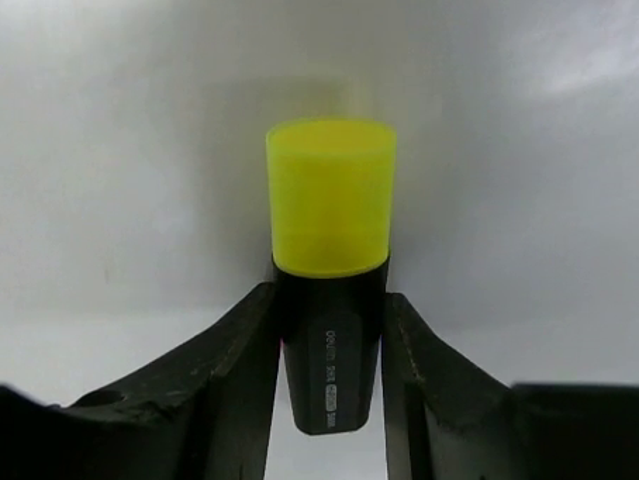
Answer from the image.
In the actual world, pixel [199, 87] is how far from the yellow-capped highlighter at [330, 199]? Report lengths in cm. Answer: 3.7 centimeters
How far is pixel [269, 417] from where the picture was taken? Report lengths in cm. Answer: 13.5 centimeters
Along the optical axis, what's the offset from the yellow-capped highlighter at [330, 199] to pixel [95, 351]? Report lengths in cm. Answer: 4.5 centimeters
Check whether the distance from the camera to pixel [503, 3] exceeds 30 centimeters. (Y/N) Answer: N
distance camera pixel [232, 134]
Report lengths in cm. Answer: 12.7 centimeters
